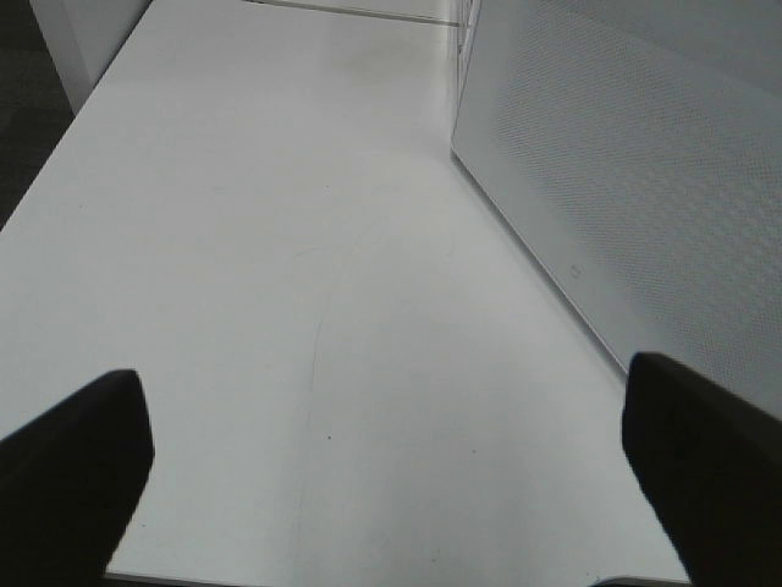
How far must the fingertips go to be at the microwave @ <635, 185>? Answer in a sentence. Measured at the fingertips, my distance to the microwave @ <635, 185> is 29 cm.
